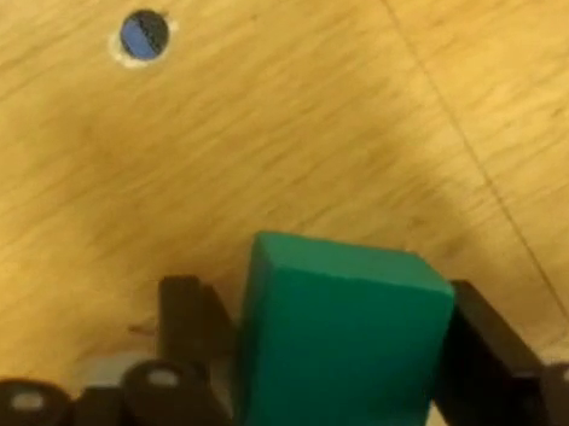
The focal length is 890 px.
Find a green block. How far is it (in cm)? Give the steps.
Location: (350, 305)
Endpoints: (242, 336), (437, 366)
Span in pixels = √((437 - 242)² + (366 - 336)²) = 197 px
Physical span ≈ 3.3 cm
Depth = focal length · physical span / span in pixels = 890 · 3.3 / 197 = 14.9 cm
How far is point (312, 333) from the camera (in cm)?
14.9
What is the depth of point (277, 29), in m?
0.16
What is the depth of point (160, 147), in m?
0.17
